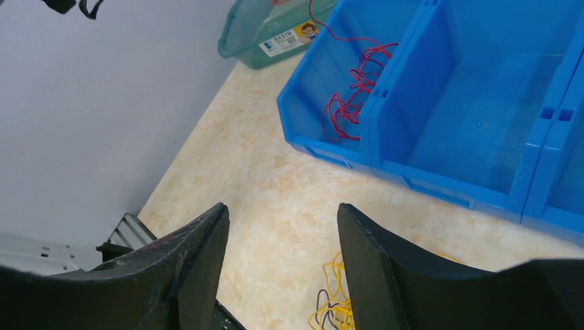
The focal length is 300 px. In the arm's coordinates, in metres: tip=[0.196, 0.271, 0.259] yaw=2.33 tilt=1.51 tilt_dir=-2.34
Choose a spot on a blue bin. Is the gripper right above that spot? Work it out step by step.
Blue bin: pixel (473, 85)
Spot straight below the gripper: (408, 301)
Offset right in the image ≈ 0.145 m
Offset up in the image ≈ 0.247 m
Image right, in the arm's axes = (cos(yaw), sin(yaw)) = (cos(2.33), sin(2.33)) = (-0.688, 0.725)
Image up, in the arm's axes = (-sin(yaw), cos(yaw)) = (-0.725, -0.688)
Move = offset right × image right + offset up × image up = 0.145 × (-0.688, 0.725) + 0.247 × (-0.725, -0.688) = (-0.279, -0.065) m
New position = tip + move = (0.196, 0.271) + (-0.279, -0.065) = (-0.083, 0.206) m
Distance to move = √((-0.279)² + (-0.065)²) = 0.286 m
Lined up (within 0.02 m)? 0.286 ≥ 0.02, so no
